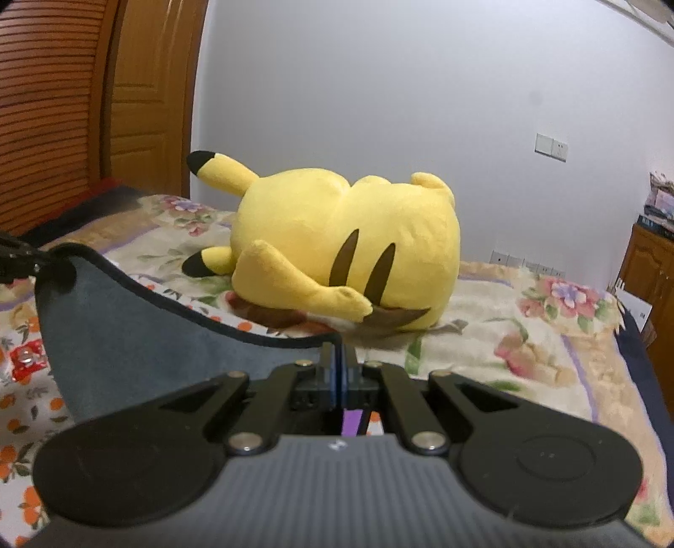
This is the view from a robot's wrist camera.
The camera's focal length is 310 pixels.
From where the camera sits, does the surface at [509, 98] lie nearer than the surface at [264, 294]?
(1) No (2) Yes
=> 1
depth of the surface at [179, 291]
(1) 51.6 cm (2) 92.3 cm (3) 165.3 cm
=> 1
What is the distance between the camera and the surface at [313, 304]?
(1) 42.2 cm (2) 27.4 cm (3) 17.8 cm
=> 1
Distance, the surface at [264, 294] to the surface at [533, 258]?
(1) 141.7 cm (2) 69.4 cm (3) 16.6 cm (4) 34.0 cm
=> 1
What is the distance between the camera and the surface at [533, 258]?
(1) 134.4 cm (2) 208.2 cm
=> 1
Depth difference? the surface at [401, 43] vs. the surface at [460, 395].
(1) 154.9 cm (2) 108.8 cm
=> 2
